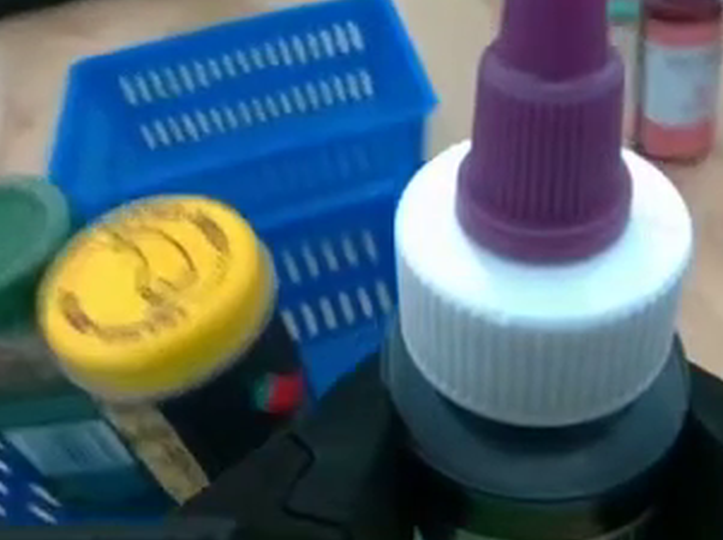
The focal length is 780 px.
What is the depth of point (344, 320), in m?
0.29
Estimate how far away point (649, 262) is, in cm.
5.9
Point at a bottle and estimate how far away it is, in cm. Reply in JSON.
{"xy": [685, 1], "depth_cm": 28.8}
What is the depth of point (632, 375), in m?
0.06
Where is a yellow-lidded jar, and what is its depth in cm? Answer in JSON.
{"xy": [157, 298], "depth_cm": 16.3}
